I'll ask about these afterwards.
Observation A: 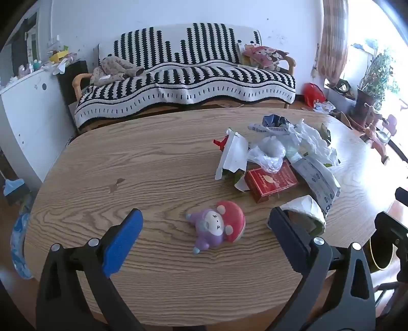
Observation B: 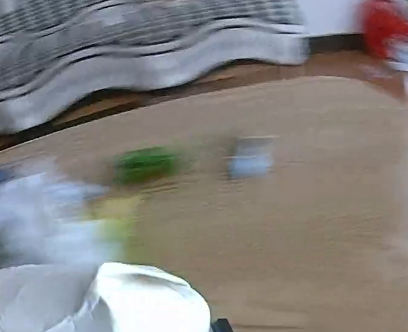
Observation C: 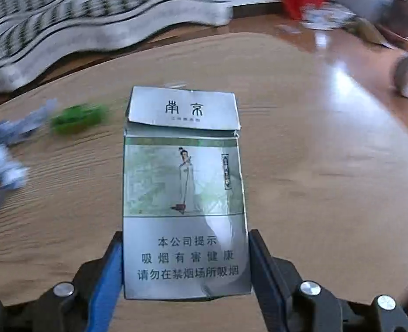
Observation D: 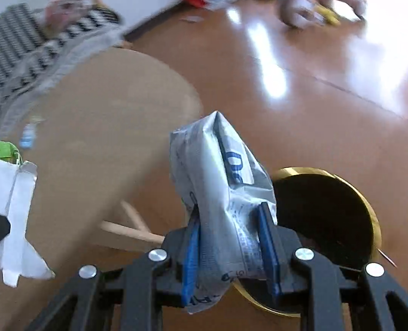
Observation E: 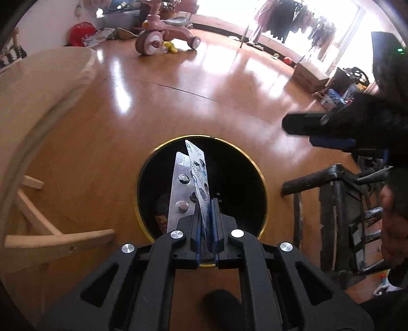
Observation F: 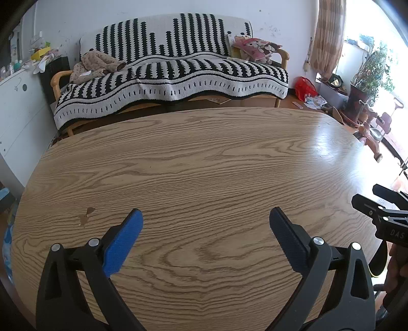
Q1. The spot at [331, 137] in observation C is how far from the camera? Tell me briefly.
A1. Around 28.8cm.

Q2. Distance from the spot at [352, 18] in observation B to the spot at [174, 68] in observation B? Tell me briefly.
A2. About 154.7cm, straight-line.

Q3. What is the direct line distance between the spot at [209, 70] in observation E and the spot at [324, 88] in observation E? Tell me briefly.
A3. 184.2cm

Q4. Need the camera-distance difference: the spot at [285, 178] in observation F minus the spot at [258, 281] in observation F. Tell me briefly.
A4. 12.0cm farther.

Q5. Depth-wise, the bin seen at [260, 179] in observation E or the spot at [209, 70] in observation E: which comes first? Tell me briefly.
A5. The bin seen at [260, 179] in observation E.

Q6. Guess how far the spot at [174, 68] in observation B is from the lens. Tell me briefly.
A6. It's about 104.7cm away.

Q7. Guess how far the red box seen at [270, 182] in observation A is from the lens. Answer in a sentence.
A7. The red box seen at [270, 182] in observation A sits about 25.4cm away.

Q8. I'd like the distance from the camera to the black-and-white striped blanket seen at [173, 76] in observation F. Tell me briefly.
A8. It's 76.0cm away.

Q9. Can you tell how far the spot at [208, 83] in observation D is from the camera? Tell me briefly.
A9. 104.0cm or so.

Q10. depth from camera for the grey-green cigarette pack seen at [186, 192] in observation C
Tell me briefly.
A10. Its depth is about 11.1cm.

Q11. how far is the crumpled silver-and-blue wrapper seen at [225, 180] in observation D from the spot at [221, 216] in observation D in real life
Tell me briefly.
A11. Somewhere around 1.7cm.

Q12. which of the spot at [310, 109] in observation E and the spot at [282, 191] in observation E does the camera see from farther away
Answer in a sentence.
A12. The more distant is the spot at [310, 109] in observation E.

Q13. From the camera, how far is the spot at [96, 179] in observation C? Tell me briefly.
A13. Roughly 26.6cm from the viewpoint.

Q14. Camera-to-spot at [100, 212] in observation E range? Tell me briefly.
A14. About 40.3cm from the camera.

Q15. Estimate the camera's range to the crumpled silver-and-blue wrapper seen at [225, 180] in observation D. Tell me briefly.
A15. It's 10.2cm away.

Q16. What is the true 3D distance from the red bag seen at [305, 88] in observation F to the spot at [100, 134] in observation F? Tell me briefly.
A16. Looks like 240.8cm.

